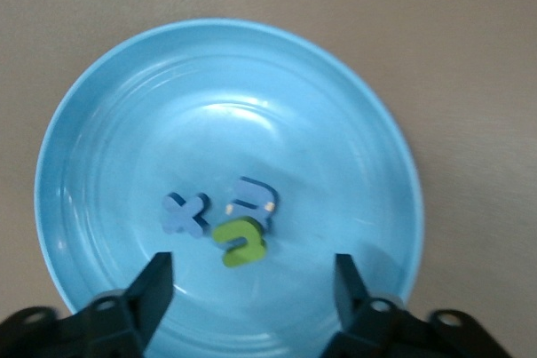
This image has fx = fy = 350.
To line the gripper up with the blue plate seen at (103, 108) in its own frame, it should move 7.9 cm to the left and 8.1 cm up.
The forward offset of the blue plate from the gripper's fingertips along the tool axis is 2.1 cm.
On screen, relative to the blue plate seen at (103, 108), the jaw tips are lower.
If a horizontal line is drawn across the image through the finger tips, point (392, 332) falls below it.
